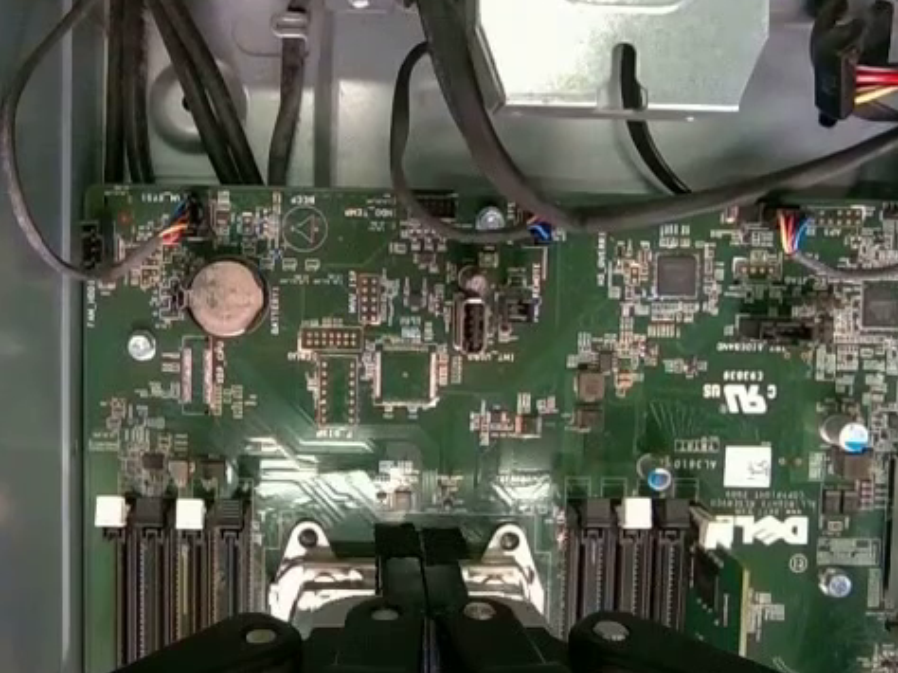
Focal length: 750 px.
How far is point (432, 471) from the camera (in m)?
0.207
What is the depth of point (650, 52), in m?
0.121
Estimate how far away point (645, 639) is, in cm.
10.4
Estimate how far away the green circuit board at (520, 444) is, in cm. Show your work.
Physical span ≈ 22.7 cm
Edges: (84, 426), (896, 460)
Apparent span = √((896 − 84)² + (460 − 426)²) = 813 px
Depth = focal length × physical span / apparent span = 750 × 22.7 / 813 = 20.9 cm
